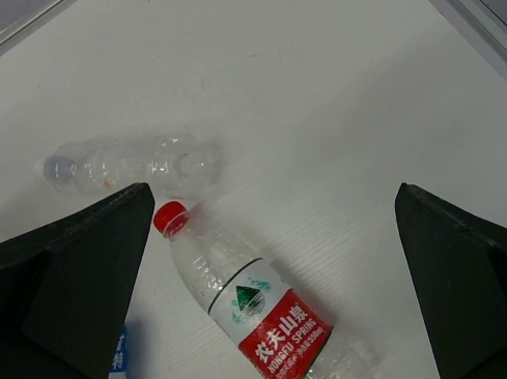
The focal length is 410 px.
[request] If a cover slid in from the right edge of the image, would the red-labelled bottle @ (280,333) be hidden after or before the red cap @ (172,211)?
[reply] before
[request] In Hebrew reading order, which of the red-labelled bottle @ (280,333) or the red cap @ (172,211) would be read first?
[reply] the red-labelled bottle
